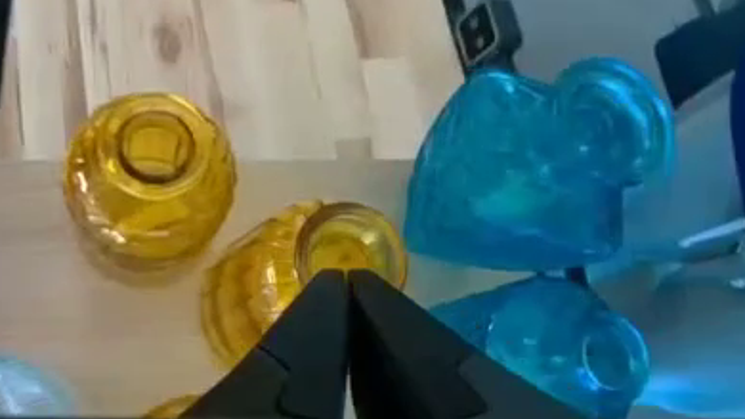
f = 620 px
Query: Pick the farther one: the amber vase @ <149, 173> or the blue vase @ <535, 152>.
Result: The blue vase
Query: Would the amber vase @ <149, 173> go between two walls 3.4 inches apart?
Result: Yes
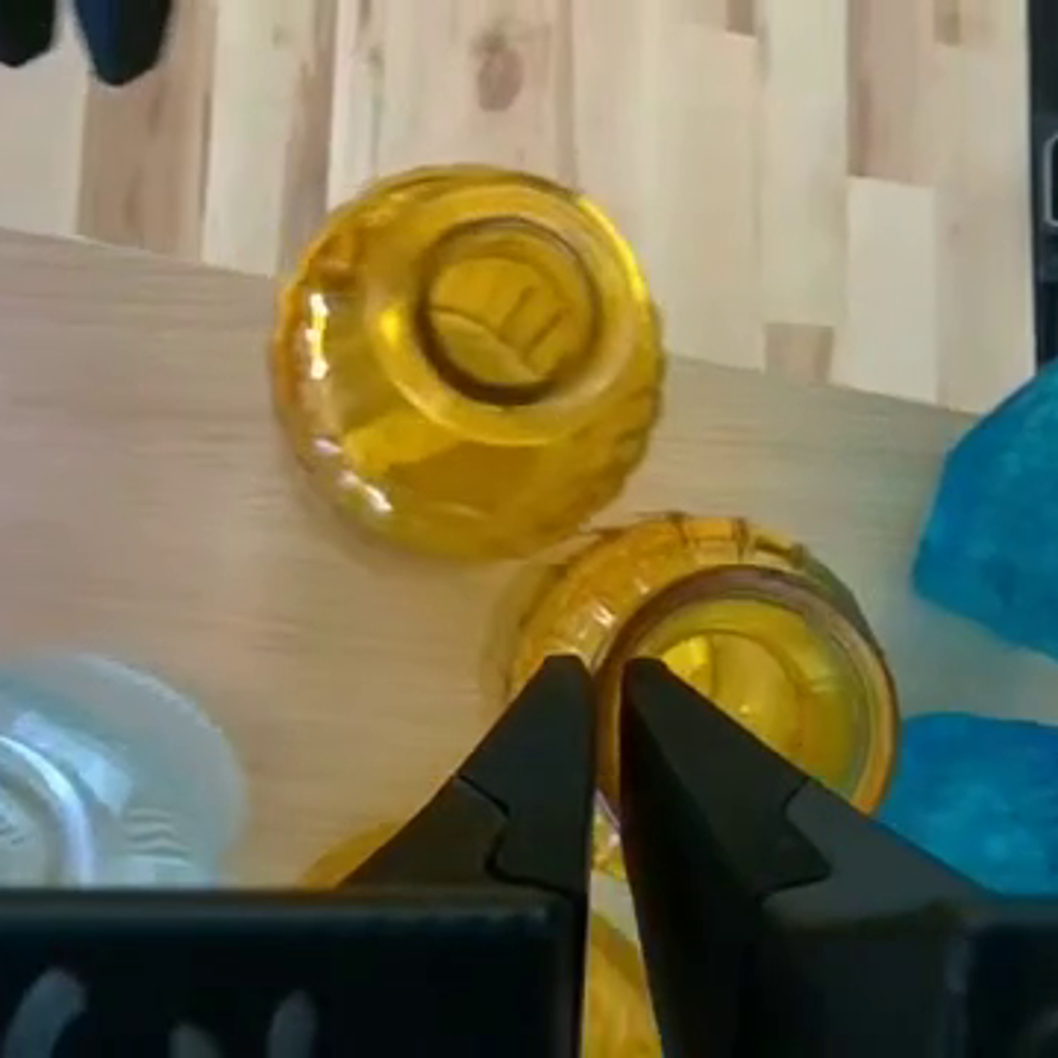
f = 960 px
Query: Would the yellow vase @ <465, 342> go between two walls 0.9 inches apart?
Result: No
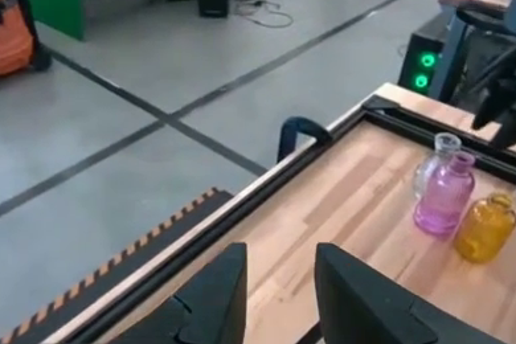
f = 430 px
Query: Would the pink bottle @ <446, 197> go between two walls 1.3 inches apart?
Result: No
